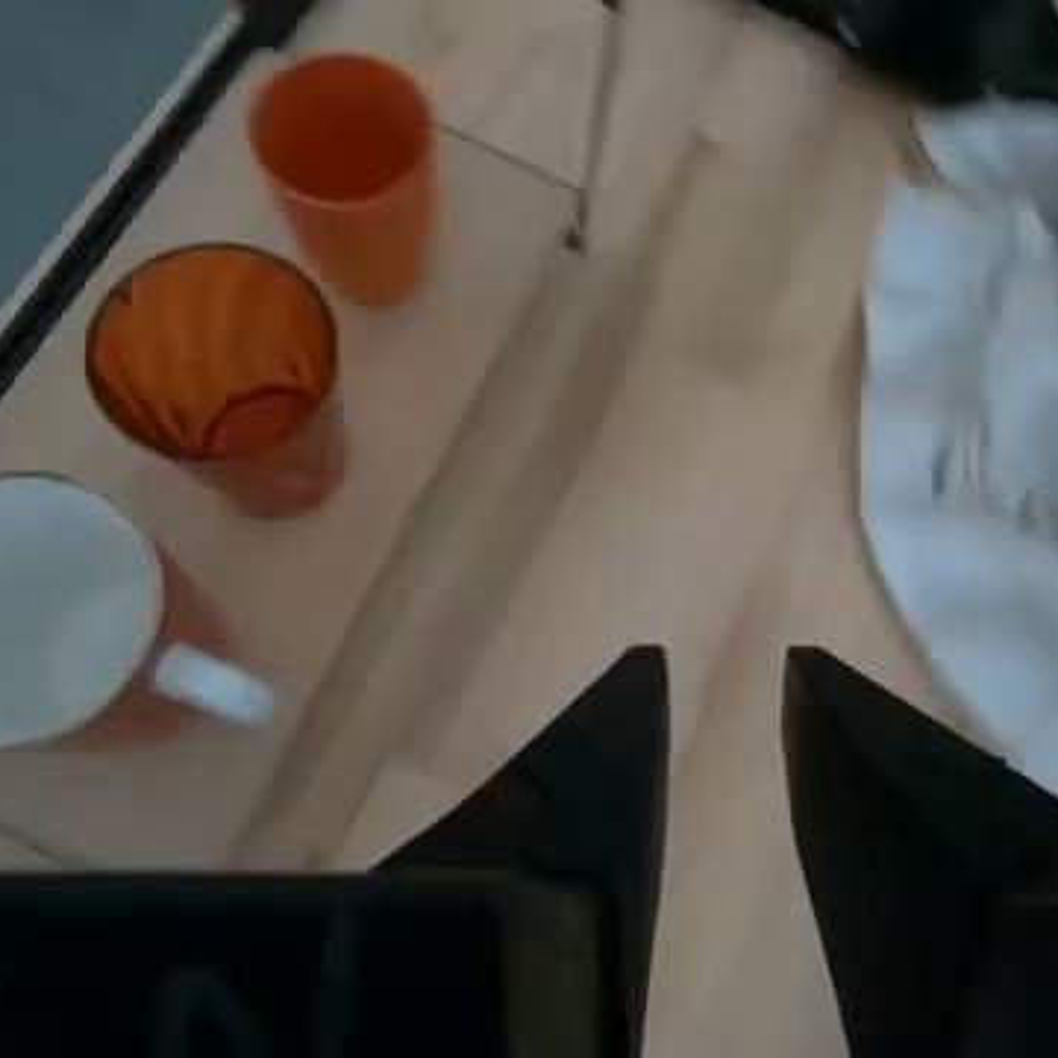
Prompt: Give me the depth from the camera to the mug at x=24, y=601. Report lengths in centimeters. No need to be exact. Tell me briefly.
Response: I'd say 31 centimetres.

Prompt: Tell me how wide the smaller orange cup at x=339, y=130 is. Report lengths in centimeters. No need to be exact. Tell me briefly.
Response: Around 7 centimetres, I'd say.

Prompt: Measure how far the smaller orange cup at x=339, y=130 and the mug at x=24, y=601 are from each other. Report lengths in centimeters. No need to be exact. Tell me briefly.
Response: Roughly 25 centimetres.

